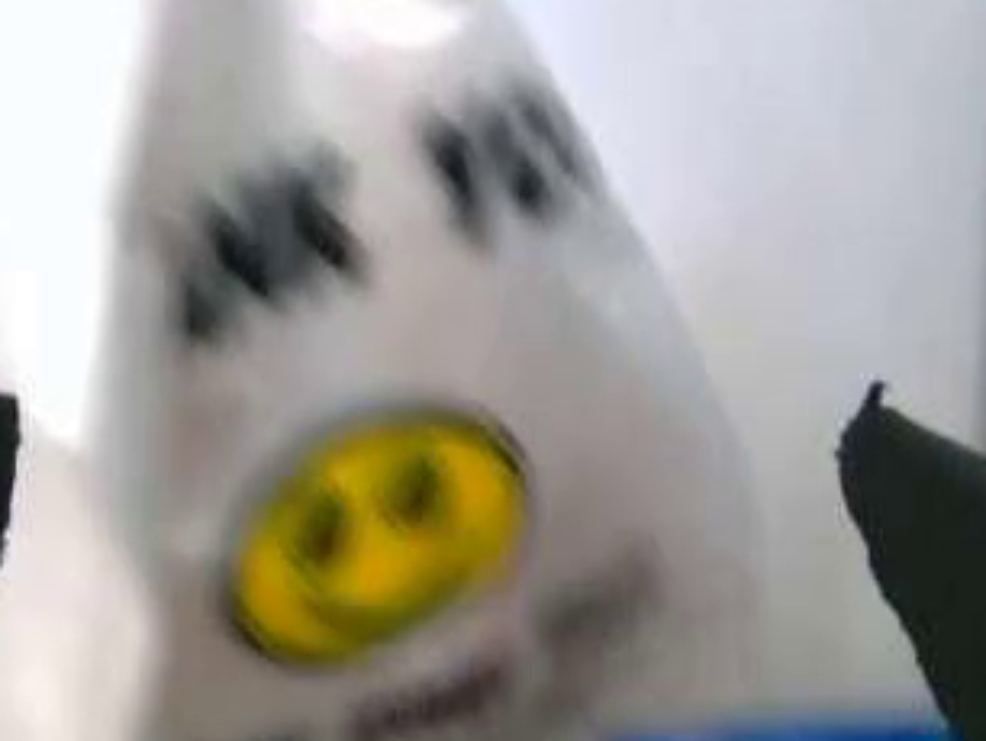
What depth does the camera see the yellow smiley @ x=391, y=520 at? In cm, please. I'd estimate 36.9 centimetres.
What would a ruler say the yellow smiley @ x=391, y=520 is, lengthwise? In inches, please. I'd put the yellow smiley @ x=391, y=520 at 4.2 inches.
